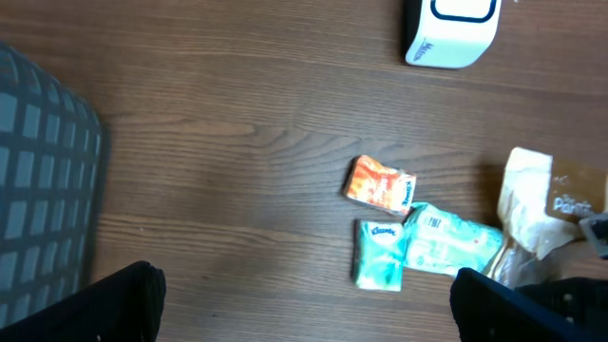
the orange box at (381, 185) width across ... 2 inches
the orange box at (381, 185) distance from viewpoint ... 14 inches
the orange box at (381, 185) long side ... 3 inches
